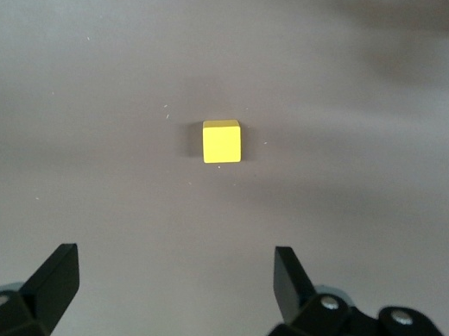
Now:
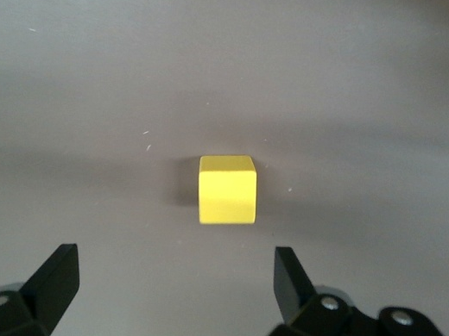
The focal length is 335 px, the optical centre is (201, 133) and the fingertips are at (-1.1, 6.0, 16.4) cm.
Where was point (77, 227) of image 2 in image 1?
[108, 186]
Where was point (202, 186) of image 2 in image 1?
[205, 139]
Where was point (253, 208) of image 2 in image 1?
[239, 151]
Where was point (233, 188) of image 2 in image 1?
[225, 138]
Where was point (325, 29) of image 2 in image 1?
[284, 32]
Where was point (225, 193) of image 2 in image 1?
[220, 141]
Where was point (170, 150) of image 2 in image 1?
[182, 117]
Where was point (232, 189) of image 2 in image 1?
[225, 138]
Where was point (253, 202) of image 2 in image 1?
[238, 147]
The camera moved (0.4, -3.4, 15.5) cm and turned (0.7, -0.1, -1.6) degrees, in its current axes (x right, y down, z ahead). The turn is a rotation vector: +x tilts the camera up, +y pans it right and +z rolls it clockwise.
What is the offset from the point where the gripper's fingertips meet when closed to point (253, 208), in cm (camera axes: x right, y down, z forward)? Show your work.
Match in image 1: (239, 151)
Lens distortion: small
With the camera's turn undone = (239, 151) rotated by (-0.7, 0.1, 1.6) degrees = (239, 156)
Disparity in y = 156 - 208 = -52 px
Pixels from centre = 156 - 133 = 23 px
Depth = (focal length * move down - pixels from centre * move ahead) / disparity = (335 * (-3.4) - 23 * 15.5) / (-52) = (-1139 - 356.5) / (-52) = -1495.5 / (-52) = 28.8 cm
Right of the camera = (x - centre x) * depth / focal length = (253 - 201) * 28.8 / 335 = 4.5 cm
Down from the camera = (y - centre y) * depth / focal length = (208 - 133) * 28.8 / 335 = 6.4 cm
From the fingertips = (right, down, depth) - fingertips = (4.5, 6.4, 28.8) - (-1.1, 6.0, 16.4) = (5.6, 0.4, 12.4) cm
Between the fingers? no
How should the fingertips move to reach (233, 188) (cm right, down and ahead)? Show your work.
Match in image 1: (225, 138)
Lens distortion: small
With the camera's turn undone = (225, 138) rotated by (-0.7, 0.1, 1.6) degrees = (225, 143)
Disparity in y = 143 - 188 = -45 px
Pixels from centre = 143 - 133 = 10 px
Depth = (focal length * move down - pixels from centre * move ahead) / disparity = (335 * (-3.4) - 10 * 15.5) / (-45) = (-1139 - 155) / (-45) = -1294 / (-45) = 28.8 cm
Right of the camera = (x - centre x) * depth / focal length = (233 - 201) * 28.8 / 335 = 2.8 cm
Down from the camera = (y - centre y) * depth / focal length = (188 - 133) * 28.8 / 335 = 4.7 cm
From the fingertips = (right, down, depth) - fingertips = (2.8, 4.7, 28.8) - (-1.1, 6.0, 16.4) = (3.9, -1.3, 12.4) cm
Between the fingers? no
